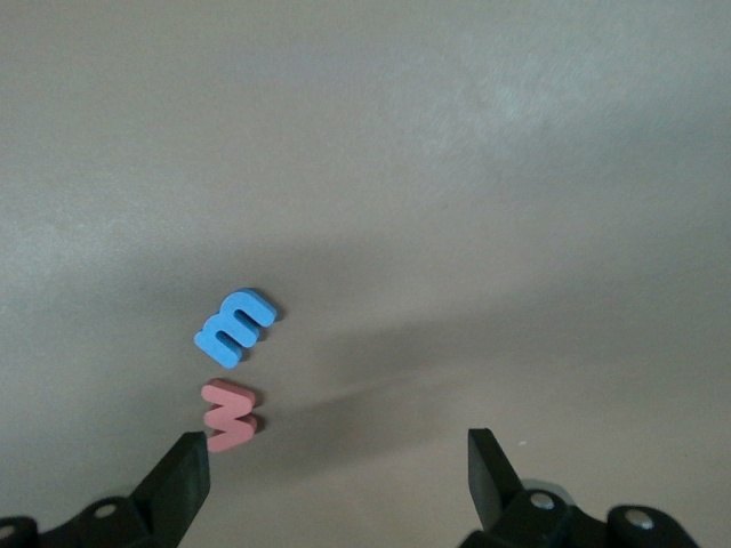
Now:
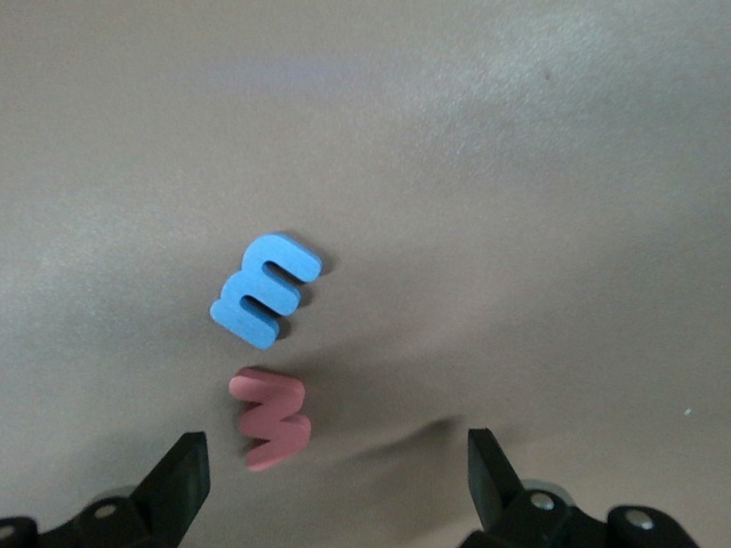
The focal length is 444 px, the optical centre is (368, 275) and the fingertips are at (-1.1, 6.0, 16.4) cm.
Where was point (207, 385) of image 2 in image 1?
[185, 387]
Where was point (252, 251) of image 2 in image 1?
[228, 301]
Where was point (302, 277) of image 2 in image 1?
[261, 323]
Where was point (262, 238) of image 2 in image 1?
[235, 293]
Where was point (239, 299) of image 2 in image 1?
[215, 333]
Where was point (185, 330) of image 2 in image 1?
[173, 346]
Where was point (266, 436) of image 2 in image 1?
[223, 429]
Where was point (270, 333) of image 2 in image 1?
[234, 358]
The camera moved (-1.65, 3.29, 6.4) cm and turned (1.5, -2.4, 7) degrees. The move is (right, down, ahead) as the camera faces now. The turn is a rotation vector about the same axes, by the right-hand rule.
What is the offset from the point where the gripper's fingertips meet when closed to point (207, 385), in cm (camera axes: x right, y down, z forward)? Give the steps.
Match in image 1: (185, 387)
Lens distortion: small
Without the rotation = (185, 387) rotated by (-1.5, 2.4, -7) degrees = (221, 418)
Shift in y = 418 − 385 = 33 px
Pixels from centre = 418 − 275 = 143 px
Depth = (focal length × move down − pixels from centre × move ahead) ÷ shift = (444 × 3.29 − 143 × 6.4) ÷ 33 = (1460.76 − 915.2) ÷ 33 = 545.56 ÷ 33 = 16.5 cm
Right of the camera = (x − centre x) × depth ÷ focal length = (207 − 368) × 16.5 ÷ 444 = -6.0 cm
Down from the camera = (y − centre y) × depth ÷ focal length = (385 − 275) × 16.5 ÷ 444 = 4.1 cm
Offset = (right, down, depth) − fingertips = (-6.0, 4.1, 16.5) − (-1.1, 6.0, 16.4) = (-4.9, -1.9, 0.1) cm
Would the fingertips close on that exact spot? no
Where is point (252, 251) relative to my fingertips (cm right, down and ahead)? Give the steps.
Match in image 1: (228, 301)
Lens distortion: small
Without the rotation = (228, 301) rotated by (-1.5, 2.4, -7) degrees = (253, 328)
Shift in y = 328 − 251 = 77 px
Pixels from centre = 328 − 275 = 53 px
Depth = (focal length × move down − pixels from centre × move ahead) ÷ shift = (444 × 3.29 − 53 × 6.4) ÷ 77 = (1460.76 − 339.2) ÷ 77 = 1121.56 ÷ 77 = 14.6 cm
Right of the camera = (x − centre x) × depth ÷ focal length = (252 − 368) × 14.6 ÷ 444 = -3.8 cm
Down from the camera = (y − centre y) × depth ÷ focal length = (251 − 275) × 14.6 ÷ 444 = -0.8 cm
Offset = (right, down, depth) − fingertips = (-3.8, -0.8, 14.6) − (-1.1, 6.0, 16.4) = (-2.7, -6.8, -1.8) cm
Would the fingertips close on that exact spot? no
